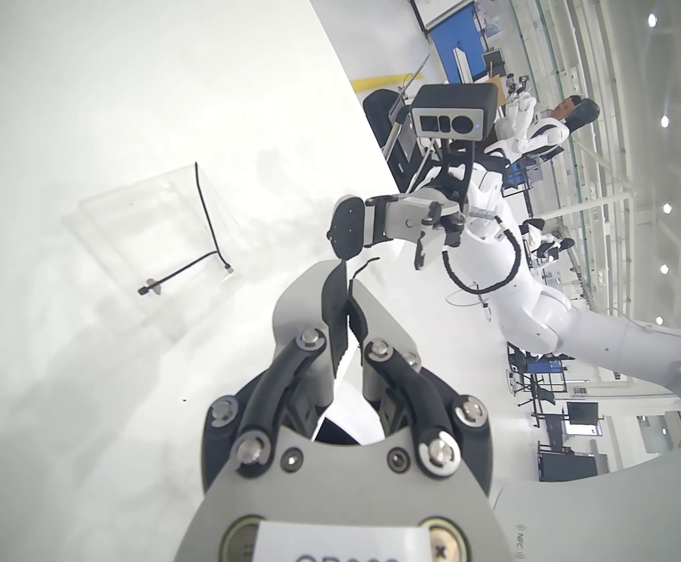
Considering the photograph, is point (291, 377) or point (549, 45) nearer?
point (291, 377)

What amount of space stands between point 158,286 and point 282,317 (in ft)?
0.536

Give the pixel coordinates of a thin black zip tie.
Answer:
(366,264)

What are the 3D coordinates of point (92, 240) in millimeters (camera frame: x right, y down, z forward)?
(-183, -29, 173)

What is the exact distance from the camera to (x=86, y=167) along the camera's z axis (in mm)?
176

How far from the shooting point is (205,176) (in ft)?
0.826

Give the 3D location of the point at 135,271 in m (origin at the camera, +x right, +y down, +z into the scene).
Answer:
(-0.165, -0.007, 0.191)

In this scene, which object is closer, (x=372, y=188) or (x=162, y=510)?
(x=162, y=510)

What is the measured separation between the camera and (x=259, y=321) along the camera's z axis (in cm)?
27.2

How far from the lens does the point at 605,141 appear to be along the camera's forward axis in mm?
4102

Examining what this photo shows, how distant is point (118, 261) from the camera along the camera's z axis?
183 millimetres

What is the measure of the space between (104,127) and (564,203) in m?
6.675

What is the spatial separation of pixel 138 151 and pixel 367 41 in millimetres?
3083

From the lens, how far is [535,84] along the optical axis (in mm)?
4205

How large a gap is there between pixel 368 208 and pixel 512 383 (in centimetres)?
587.3

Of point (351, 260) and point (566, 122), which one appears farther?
point (566, 122)

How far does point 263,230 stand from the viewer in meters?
0.299

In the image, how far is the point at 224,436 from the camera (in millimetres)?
64
